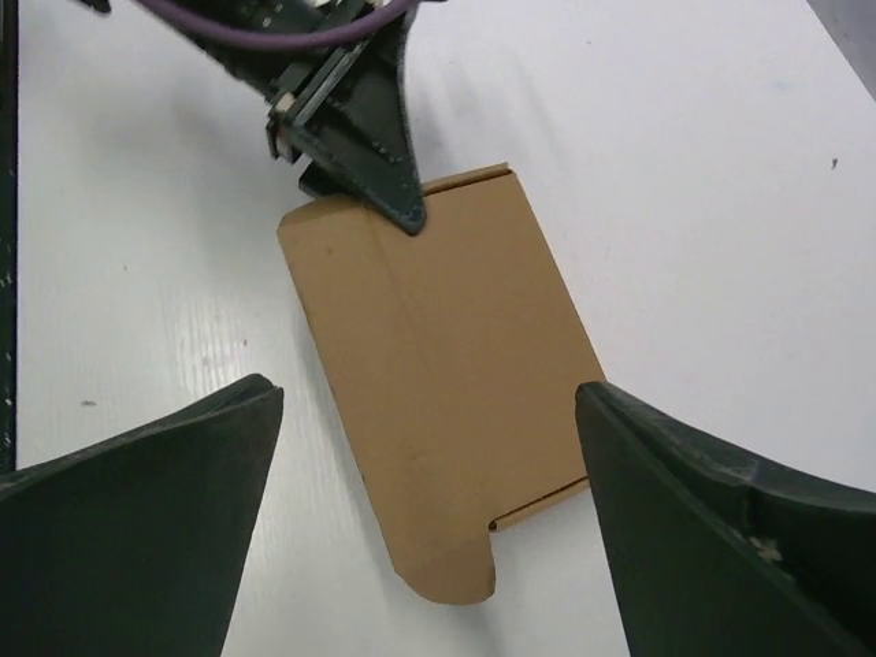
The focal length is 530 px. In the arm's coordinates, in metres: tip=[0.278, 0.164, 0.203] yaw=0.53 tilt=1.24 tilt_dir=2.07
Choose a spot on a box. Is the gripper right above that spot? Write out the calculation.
Box: at (457, 355)
Spot straight below the gripper: (416, 461)
Gap right in the image ≈ 0.020 m
Gap up in the image ≈ 0.056 m
Image right, in the arm's axes = (cos(yaw), sin(yaw)) = (cos(0.53), sin(0.53)) = (0.863, 0.506)
Image up, in the arm's axes = (-sin(yaw), cos(yaw)) = (-0.506, 0.863)
Move = gap right × image right + gap up × image up = 0.020 × (0.863, 0.506) + 0.056 × (-0.506, 0.863) = (-0.011, 0.058) m
Goal = tip + move = (0.278, 0.164) + (-0.011, 0.058) = (0.267, 0.222) m
Length of the move = √((-0.011)² + 0.058²) = 0.059 m
Lined up (within 0.02 m)? 0.059 ≥ 0.02, so no
